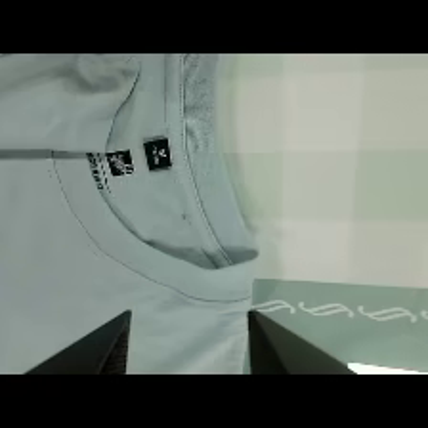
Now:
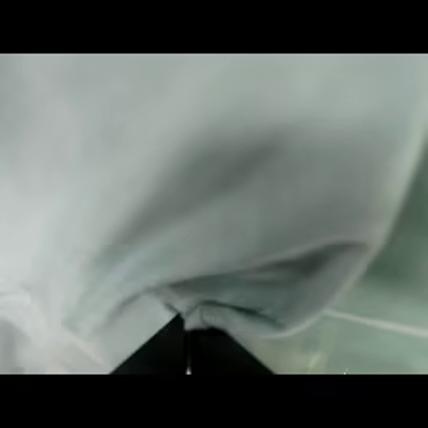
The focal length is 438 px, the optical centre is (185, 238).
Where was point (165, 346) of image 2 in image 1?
on the gripper
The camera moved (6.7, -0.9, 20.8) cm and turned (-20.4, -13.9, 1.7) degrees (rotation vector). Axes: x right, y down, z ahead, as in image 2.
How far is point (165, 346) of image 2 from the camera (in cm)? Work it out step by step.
In image 1: it moves with the camera, so can't triangulate
Estimated depth ≈ 15.2 cm
